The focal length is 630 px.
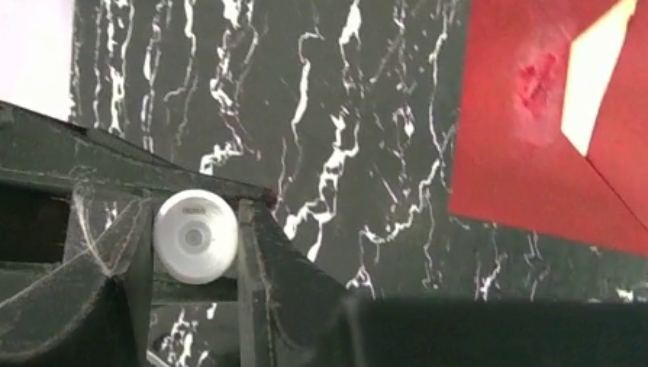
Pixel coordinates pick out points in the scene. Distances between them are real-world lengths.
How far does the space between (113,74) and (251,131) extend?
8.24 inches

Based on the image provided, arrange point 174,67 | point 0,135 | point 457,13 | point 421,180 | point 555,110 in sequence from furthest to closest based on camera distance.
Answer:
point 174,67 > point 421,180 > point 457,13 > point 555,110 > point 0,135

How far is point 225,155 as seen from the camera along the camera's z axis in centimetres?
53.6

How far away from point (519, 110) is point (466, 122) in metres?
0.033

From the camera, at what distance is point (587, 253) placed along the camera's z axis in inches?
14.38

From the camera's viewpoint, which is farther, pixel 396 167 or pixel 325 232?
pixel 325 232

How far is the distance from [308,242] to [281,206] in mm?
36

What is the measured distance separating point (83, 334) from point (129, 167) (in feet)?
0.303

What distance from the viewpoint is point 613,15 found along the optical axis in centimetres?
33.9

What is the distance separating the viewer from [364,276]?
459 mm

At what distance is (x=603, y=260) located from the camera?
0.361 meters

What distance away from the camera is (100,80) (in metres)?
0.646

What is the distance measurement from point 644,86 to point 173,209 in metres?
0.283

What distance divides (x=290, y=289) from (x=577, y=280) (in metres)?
0.316

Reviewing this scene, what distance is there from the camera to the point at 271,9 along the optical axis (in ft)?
1.588

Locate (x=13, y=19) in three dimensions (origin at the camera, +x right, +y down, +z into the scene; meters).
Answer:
(-0.351, -0.185, 0.659)

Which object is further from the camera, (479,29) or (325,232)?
(325,232)

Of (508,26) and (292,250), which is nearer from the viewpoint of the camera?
(292,250)

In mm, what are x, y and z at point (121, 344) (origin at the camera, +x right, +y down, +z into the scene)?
(-32, 26, 98)

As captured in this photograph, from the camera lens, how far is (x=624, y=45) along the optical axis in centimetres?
33.9

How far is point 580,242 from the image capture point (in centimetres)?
36.7

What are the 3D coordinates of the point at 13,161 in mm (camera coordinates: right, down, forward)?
(-78, -5, 148)

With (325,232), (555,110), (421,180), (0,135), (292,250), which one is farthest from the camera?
(325,232)
